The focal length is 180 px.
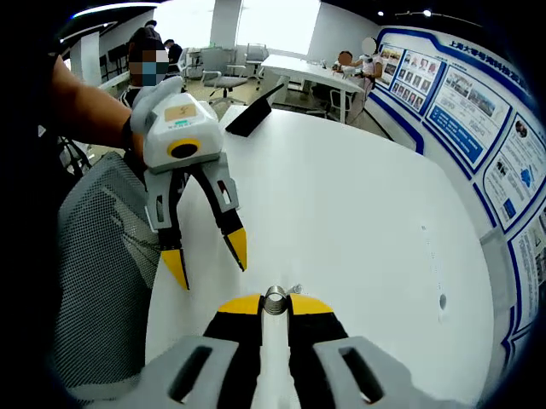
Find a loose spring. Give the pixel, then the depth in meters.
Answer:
[275, 300], 0.116 meters

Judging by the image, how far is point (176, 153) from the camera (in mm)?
124

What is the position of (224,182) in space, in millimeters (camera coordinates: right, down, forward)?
(-54, -30, 183)

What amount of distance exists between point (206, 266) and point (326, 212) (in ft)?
0.774

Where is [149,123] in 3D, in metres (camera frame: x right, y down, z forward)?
(-0.104, -0.071, 0.107)

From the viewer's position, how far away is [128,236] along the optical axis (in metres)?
0.204

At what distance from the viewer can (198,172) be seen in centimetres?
17.6

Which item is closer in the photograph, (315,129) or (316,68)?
(315,129)

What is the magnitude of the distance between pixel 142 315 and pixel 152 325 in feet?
0.136

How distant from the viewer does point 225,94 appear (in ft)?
6.598

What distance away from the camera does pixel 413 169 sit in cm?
56.0

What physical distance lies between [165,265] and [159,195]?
13.7 centimetres

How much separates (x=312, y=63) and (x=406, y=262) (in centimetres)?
351.2

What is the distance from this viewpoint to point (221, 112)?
2101 millimetres

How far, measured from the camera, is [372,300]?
0.811ft

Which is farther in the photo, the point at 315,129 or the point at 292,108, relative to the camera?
the point at 292,108

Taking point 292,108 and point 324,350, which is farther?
point 292,108

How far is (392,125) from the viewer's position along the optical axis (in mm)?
2418
